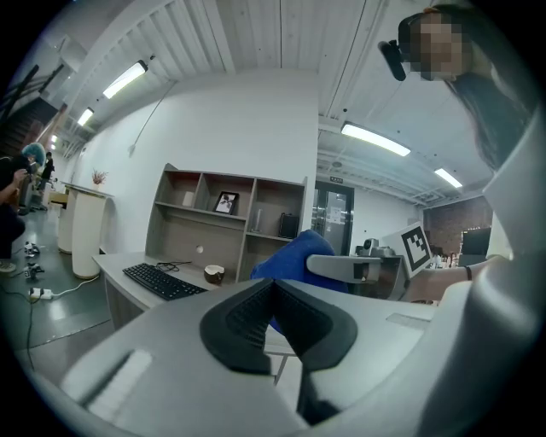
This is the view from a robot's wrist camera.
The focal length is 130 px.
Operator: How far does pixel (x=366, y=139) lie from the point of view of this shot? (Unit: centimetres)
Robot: 142.1 cm
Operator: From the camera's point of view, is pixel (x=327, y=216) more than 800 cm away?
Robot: No
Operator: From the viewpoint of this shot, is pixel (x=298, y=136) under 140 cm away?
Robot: Yes
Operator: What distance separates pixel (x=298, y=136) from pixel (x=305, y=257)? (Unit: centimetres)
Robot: 92.2 cm
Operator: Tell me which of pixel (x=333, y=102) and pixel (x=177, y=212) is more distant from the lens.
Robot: Pixel (x=333, y=102)
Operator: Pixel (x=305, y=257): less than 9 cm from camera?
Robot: No
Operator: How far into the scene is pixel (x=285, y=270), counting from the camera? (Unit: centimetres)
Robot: 16.1 cm
